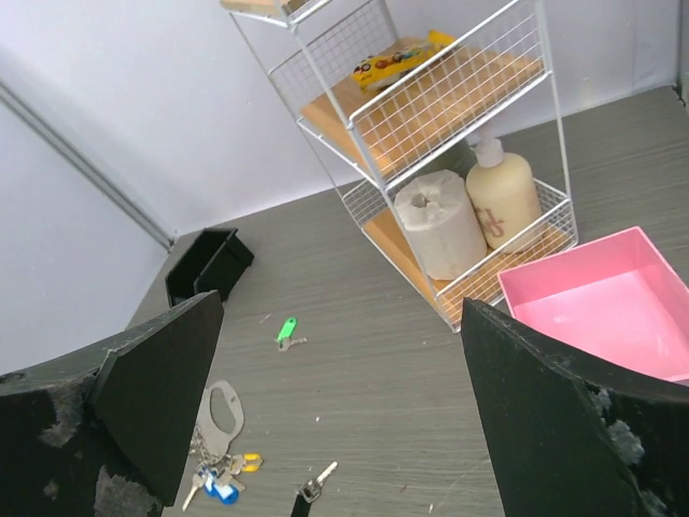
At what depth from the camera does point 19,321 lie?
0.83 metres

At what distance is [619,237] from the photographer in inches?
17.26

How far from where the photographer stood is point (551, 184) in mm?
623

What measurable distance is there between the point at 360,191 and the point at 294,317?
30.5 centimetres

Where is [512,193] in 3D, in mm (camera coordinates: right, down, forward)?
(194, -75, 488)

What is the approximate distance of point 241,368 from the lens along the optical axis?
0.69 m

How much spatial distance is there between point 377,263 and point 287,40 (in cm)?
41.8

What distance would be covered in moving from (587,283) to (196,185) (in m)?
0.86

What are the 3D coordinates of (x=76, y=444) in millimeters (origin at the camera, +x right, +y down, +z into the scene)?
(-47, 32, 72)

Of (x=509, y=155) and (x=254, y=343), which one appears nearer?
(x=509, y=155)

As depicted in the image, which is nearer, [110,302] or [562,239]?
[562,239]

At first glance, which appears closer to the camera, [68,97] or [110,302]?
[68,97]

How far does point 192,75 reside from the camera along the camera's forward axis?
81.0 centimetres

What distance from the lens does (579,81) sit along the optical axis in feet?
2.20

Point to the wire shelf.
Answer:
(432, 108)

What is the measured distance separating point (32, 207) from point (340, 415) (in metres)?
0.81

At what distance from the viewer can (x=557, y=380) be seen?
0.08m

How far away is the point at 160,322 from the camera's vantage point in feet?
0.37
